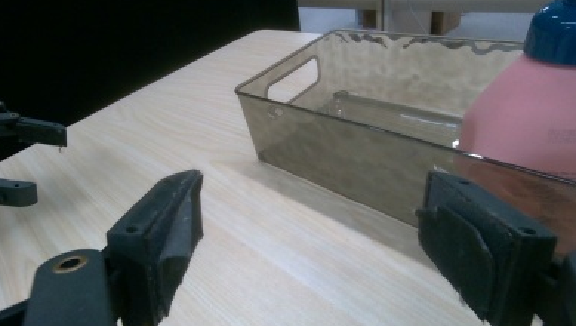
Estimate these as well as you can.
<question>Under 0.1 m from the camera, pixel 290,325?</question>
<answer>Nope.</answer>
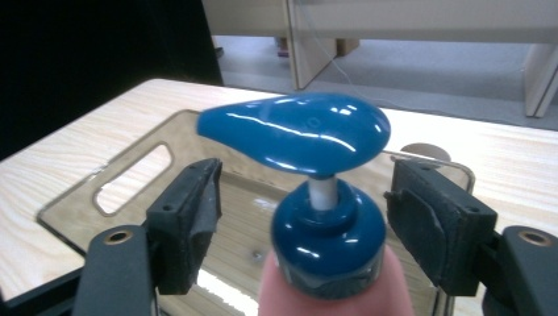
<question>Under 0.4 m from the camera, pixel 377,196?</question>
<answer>Yep.</answer>
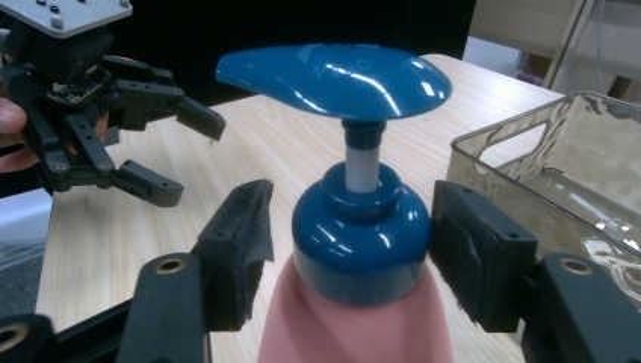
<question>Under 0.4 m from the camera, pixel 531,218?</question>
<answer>Yep.</answer>
